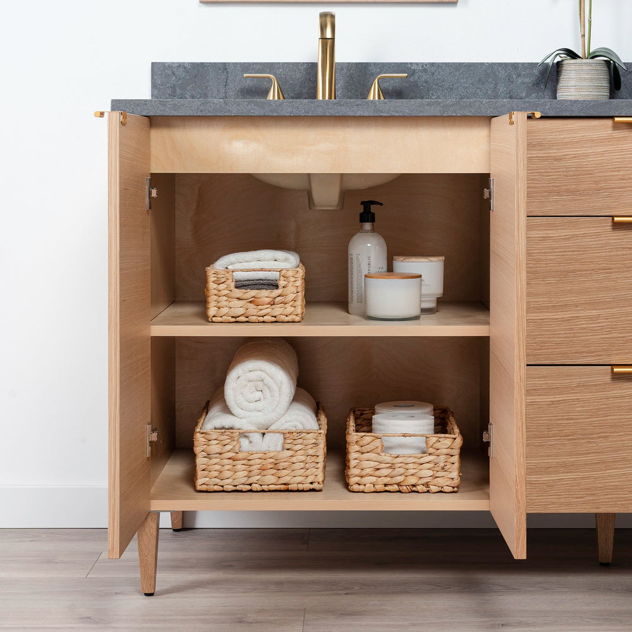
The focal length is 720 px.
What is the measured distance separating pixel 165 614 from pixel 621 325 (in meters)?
0.95

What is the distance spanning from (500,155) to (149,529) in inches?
36.1

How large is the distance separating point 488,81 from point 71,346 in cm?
114

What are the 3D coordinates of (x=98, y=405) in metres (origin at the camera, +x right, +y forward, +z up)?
(-0.52, 1.71, -0.21)

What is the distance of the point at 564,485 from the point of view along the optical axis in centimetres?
120

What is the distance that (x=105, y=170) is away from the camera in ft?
5.44

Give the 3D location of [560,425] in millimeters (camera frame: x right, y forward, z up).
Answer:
(407, 1192, -183)

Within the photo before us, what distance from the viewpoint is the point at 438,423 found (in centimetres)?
160

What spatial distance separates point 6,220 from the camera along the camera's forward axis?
167 cm

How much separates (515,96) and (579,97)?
0.14m

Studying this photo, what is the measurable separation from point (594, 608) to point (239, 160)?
3.42 feet

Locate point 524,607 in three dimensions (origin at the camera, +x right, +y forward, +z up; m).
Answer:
(0.39, 1.33, -0.54)

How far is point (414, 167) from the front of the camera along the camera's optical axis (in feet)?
4.11

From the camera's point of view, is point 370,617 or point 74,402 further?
point 74,402

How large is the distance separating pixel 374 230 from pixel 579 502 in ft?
2.43

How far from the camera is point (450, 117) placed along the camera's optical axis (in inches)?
48.9

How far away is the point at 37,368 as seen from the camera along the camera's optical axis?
170 centimetres

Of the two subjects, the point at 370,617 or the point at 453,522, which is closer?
the point at 370,617

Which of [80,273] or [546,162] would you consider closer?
[546,162]

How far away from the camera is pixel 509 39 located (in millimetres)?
1638

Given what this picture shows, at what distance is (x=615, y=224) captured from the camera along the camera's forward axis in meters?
1.17
